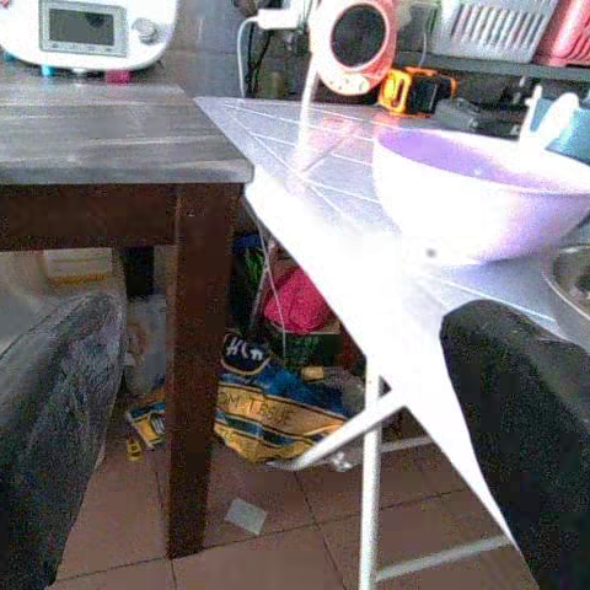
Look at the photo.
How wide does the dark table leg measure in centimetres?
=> 6.1 centimeters
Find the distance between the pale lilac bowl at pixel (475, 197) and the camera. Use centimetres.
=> 27.1 centimeters
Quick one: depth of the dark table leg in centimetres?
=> 52.1 centimeters
